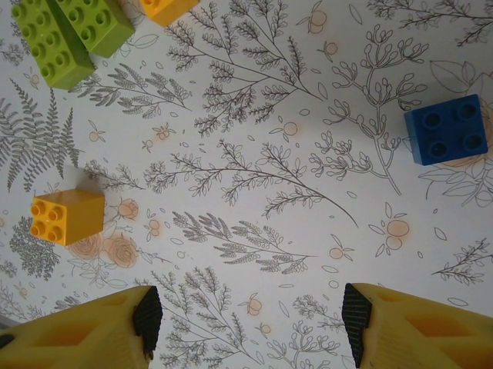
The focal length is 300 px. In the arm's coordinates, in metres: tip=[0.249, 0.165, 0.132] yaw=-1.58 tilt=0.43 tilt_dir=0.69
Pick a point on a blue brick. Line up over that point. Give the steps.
Blue brick: at (447, 129)
Going straight down, the gripper lands at: (299, 216)
Offset right in the picture ≈ 0.080 m
Offset up in the picture ≈ 0.056 m
Picture right, in the arm's axes = (cos(yaw), sin(yaw)) = (cos(-1.58), sin(-1.58)) = (-0.009, -1.000)
Picture up, in the arm's axes = (-sin(yaw), cos(yaw)) = (1.000, -0.009)
Move = offset right * picture right + offset up * picture up = 0.080 * (-0.009, -1.000) + 0.056 * (1.000, -0.009) = (0.055, -0.081) m
New position = tip + move = (0.249, 0.165) + (0.055, -0.081) = (0.304, 0.084) m
Distance to move = sqrt(0.055^2 + (-0.081)^2) = 0.098 m
Lined up before the move (within 0.02 m)? 0.098 >= 0.02, so no
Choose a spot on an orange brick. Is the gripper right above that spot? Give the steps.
Orange brick: at (68, 217)
Going straight down, the gripper lands at: (299, 216)
Offset right in the picture ≈ -0.162 m
Offset up in the picture ≈ 0.000 m
Picture right, in the arm's axes = (cos(yaw), sin(yaw)) = (cos(-1.58), sin(-1.58)) = (-0.009, -1.000)
Picture up, in the arm's axes = (-sin(yaw), cos(yaw)) = (1.000, -0.009)
Move = offset right * picture right + offset up * picture up = -0.162 * (-0.009, -1.000) + 0.000 * (1.000, -0.009) = (0.001, 0.162) m
New position = tip + move = (0.249, 0.165) + (0.001, 0.162) = (0.250, 0.327) m
Distance to move = sqrt(0.001^2 + 0.162^2) = 0.162 m
Lined up (within 0.02 m)? 0.162 >= 0.02, so no
